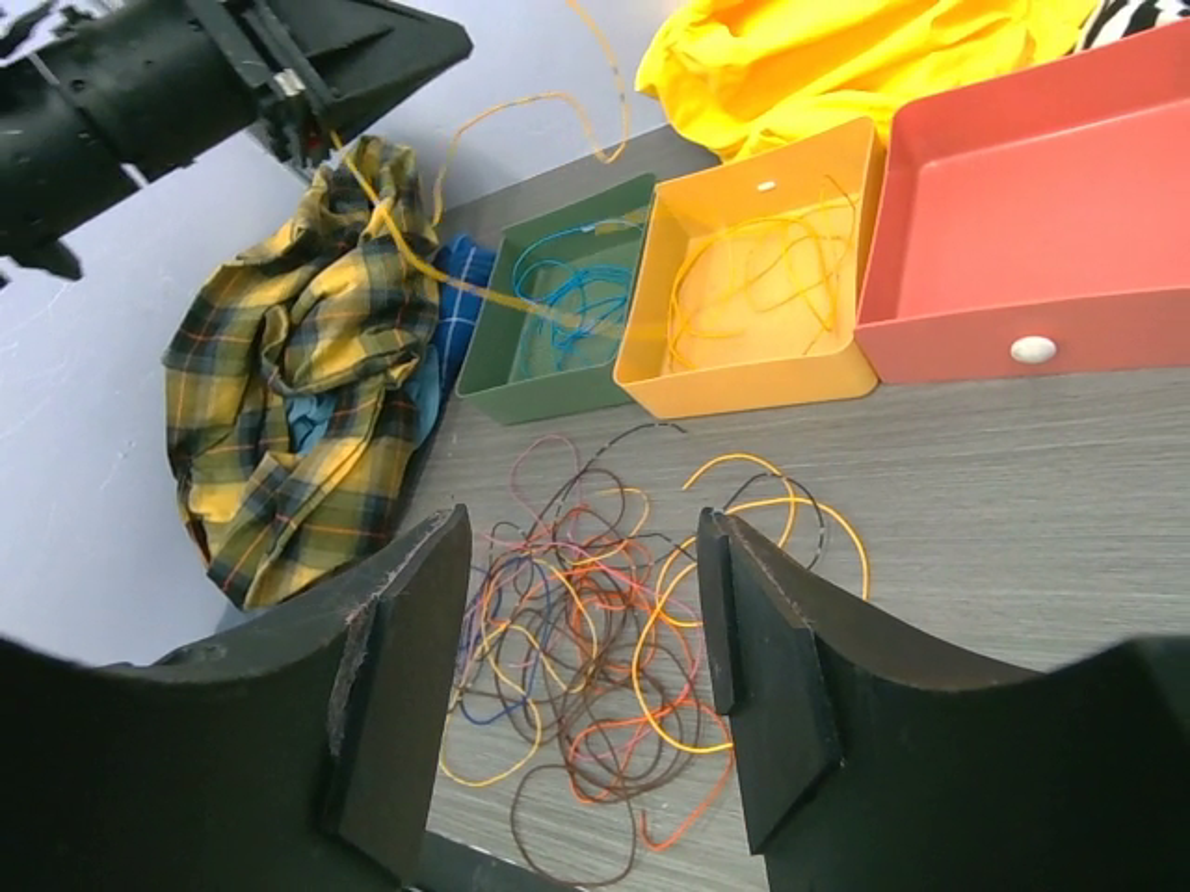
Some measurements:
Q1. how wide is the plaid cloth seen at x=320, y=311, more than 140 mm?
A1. Yes

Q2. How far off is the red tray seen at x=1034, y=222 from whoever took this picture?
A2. Roughly 469 mm from the viewpoint.

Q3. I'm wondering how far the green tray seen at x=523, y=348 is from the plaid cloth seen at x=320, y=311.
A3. Just about 202 mm.

